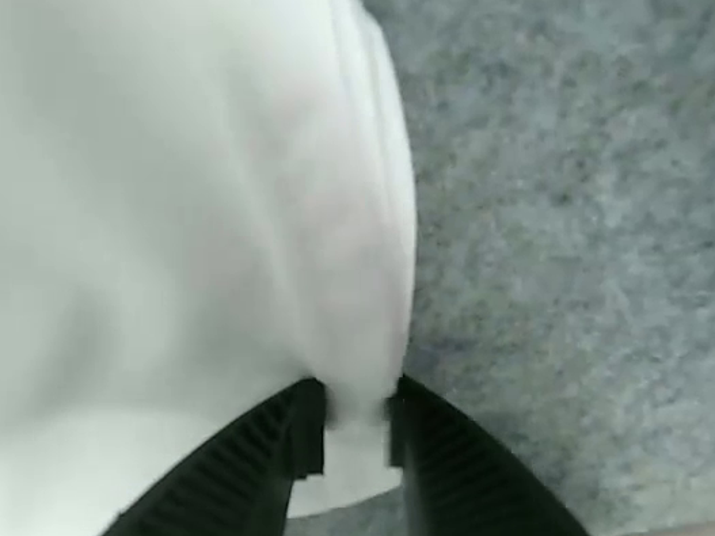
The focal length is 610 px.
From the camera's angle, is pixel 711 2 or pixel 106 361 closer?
pixel 711 2

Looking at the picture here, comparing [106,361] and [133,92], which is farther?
[106,361]

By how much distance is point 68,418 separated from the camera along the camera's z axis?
13.8 cm

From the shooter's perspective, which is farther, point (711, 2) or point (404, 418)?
point (404, 418)

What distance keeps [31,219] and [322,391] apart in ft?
0.238

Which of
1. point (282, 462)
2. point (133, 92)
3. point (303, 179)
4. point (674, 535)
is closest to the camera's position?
point (133, 92)

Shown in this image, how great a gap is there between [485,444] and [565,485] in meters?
0.048

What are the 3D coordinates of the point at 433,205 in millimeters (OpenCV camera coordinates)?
(13, -11, 104)

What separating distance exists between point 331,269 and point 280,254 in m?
0.011

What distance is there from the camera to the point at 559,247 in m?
0.114

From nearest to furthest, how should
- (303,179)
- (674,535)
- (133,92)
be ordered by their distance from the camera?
(133,92) < (303,179) < (674,535)

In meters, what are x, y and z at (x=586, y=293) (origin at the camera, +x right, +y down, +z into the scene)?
(0.046, 0.005, 0.122)

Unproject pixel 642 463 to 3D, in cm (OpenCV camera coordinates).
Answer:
(7.4, 5.1, 15.8)

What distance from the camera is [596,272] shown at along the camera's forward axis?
119 millimetres

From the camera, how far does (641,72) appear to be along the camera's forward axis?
97 millimetres

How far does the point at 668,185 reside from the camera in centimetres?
11.1

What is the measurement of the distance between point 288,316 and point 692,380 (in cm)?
9.5

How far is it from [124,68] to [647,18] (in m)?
0.075

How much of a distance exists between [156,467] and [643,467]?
4.88 inches

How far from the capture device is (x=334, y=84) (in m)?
0.089

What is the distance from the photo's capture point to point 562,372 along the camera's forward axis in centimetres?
13.4

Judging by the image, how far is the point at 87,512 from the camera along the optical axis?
0.505 feet

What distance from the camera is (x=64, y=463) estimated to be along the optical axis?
0.145 metres
